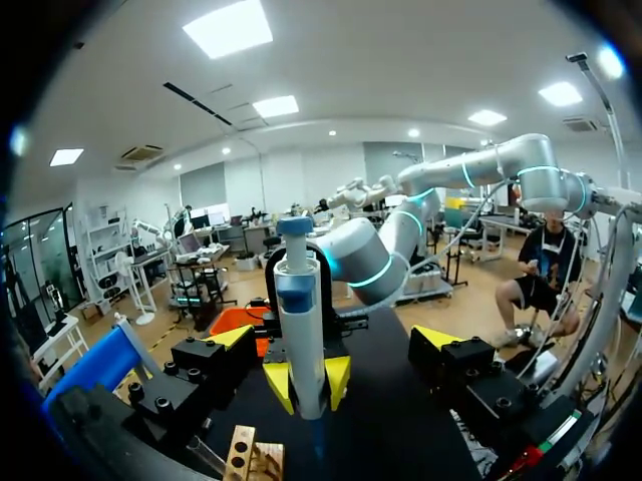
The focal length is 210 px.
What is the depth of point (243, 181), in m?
4.980
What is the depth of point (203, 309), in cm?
223.0
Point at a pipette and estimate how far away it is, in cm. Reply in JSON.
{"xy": [300, 330], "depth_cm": 10.8}
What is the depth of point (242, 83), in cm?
167.1
